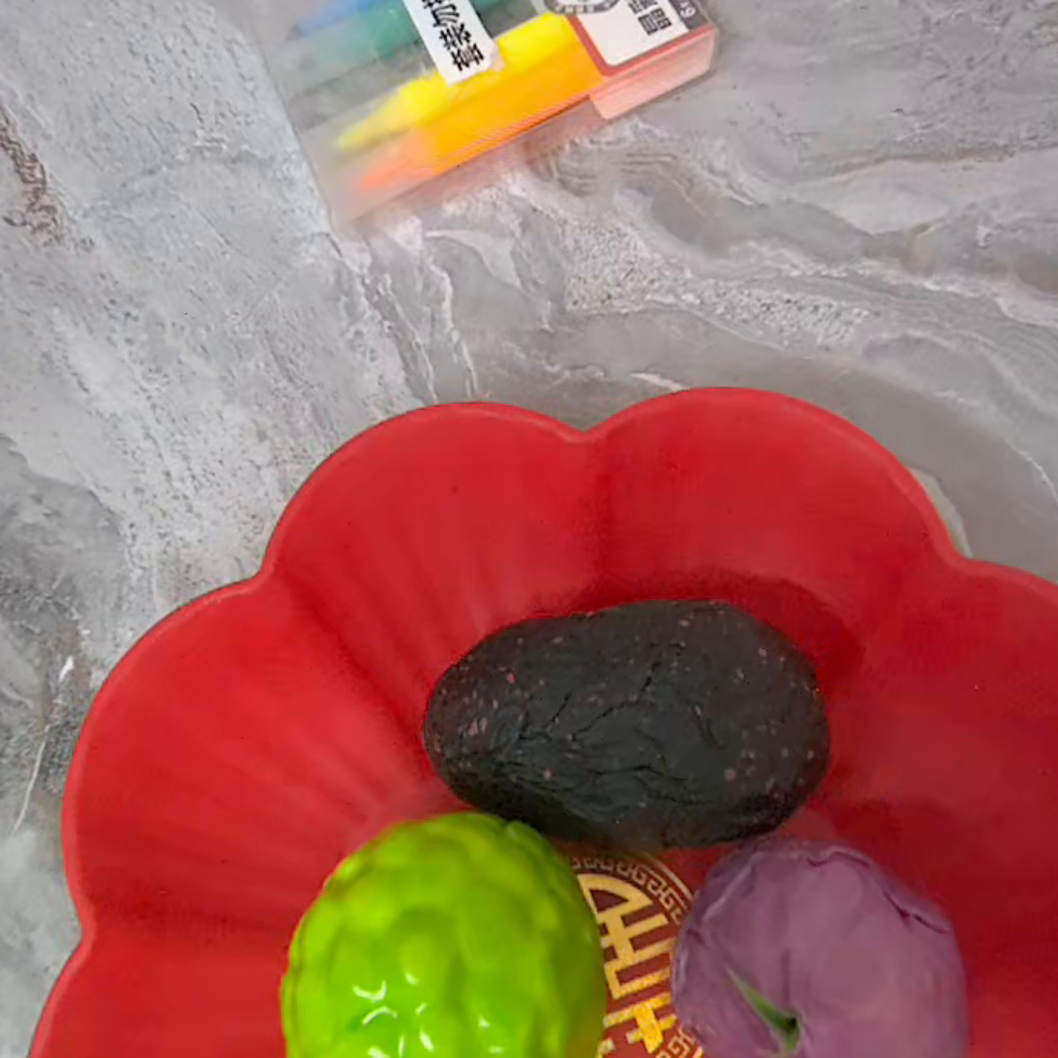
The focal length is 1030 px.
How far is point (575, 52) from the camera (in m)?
0.345
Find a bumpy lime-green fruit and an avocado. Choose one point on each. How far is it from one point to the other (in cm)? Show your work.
Bumpy lime-green fruit: at (446, 962), depth ≈ 19.9 cm
Avocado: at (630, 725), depth ≈ 22.8 cm
Offset across the image ≈ 5.7 cm
Depth offset = 22.8 − 19.9 = 2.9 cm
Total distance = √(offset across the image² + depth offset²) = √(5.7² + 2.9²) = 6.4 cm
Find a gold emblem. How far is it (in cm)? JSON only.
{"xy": [639, 897], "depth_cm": 26.4}
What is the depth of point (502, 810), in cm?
24.5
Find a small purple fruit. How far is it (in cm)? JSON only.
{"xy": [814, 948], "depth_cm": 20.5}
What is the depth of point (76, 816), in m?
0.244
